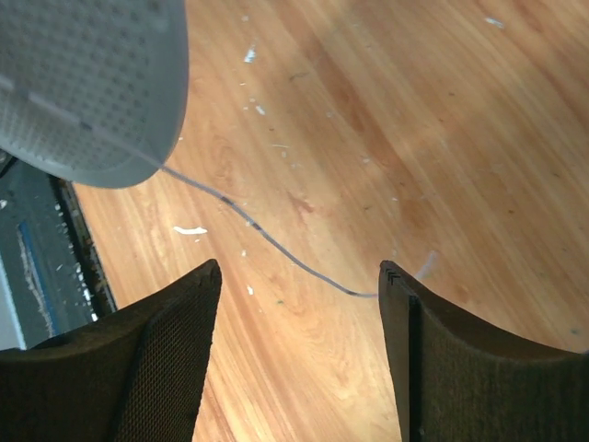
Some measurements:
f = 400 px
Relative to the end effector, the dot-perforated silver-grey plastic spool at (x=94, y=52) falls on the left.
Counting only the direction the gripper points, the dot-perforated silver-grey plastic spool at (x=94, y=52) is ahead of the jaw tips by 0.6 in.
